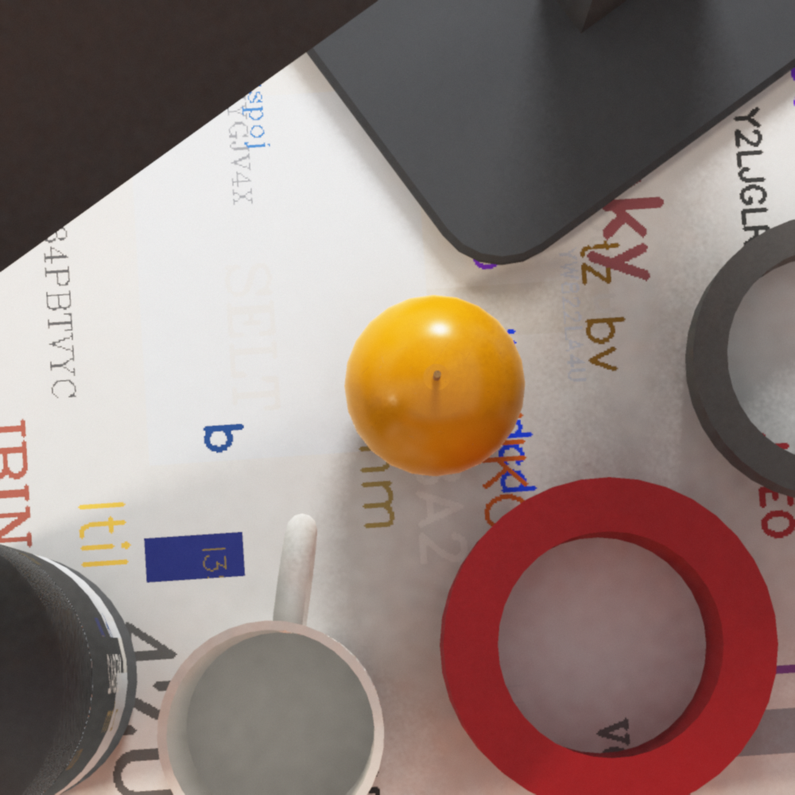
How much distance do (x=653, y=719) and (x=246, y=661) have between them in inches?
5.71

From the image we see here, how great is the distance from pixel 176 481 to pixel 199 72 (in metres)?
0.23

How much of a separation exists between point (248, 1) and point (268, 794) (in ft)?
1.08

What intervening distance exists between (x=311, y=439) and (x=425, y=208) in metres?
0.09

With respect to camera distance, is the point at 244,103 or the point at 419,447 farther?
the point at 244,103

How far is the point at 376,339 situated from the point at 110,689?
0.502 feet

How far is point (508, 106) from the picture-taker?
96.4 cm

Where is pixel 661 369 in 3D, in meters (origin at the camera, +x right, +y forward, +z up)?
(0.094, 0.966, 0.010)

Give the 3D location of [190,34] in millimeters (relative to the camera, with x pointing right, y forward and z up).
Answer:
(-55, 716, 96)

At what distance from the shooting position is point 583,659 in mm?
955

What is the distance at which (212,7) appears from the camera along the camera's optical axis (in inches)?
27.81

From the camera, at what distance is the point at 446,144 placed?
962 millimetres

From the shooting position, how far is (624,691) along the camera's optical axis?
37.58 inches

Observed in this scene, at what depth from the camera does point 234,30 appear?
74.5cm

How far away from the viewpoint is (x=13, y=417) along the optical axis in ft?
3.15

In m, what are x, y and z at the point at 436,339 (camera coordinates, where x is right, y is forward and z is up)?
(0.013, 0.910, 0.020)

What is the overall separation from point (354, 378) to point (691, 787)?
0.18 meters

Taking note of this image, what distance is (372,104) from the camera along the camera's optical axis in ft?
3.16

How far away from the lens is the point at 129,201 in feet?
3.18
